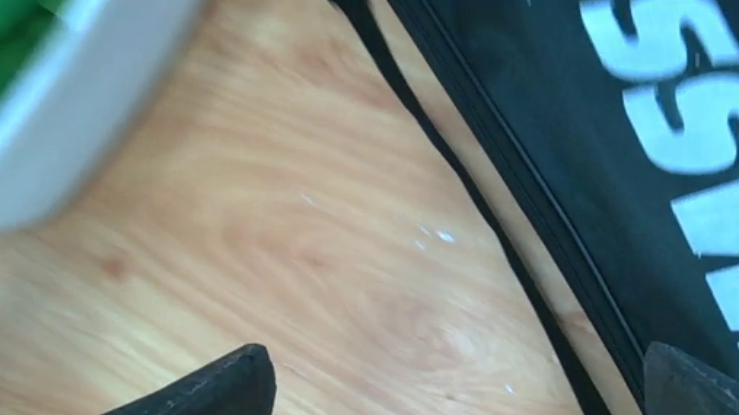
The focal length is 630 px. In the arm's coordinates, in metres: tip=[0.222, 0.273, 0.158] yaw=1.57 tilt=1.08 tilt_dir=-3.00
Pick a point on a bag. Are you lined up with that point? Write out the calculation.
Bag: at (656, 67)
Going straight down, the gripper lands at: (534, 379)
Offset right in the picture ≈ 0.060 m
Offset up in the picture ≈ 0.117 m
Picture right, in the arm's axes = (cos(yaw), sin(yaw)) = (cos(1.57), sin(1.57)) = (0.001, 1.000)
Picture up, in the arm's axes = (-sin(yaw), cos(yaw)) = (-1.000, 0.001)
Move = offset right · picture right + offset up · picture up = 0.060 · (0.001, 1.000) + 0.117 · (-1.000, 0.001) = (-0.117, 0.060) m
Goal = tip + move = (0.222, 0.273) + (-0.117, 0.060) = (0.105, 0.333) m
Length of the move = √((-0.117)² + 0.060²) = 0.131 m
Lined up (within 0.02 m)? 0.131 ≥ 0.02, so no
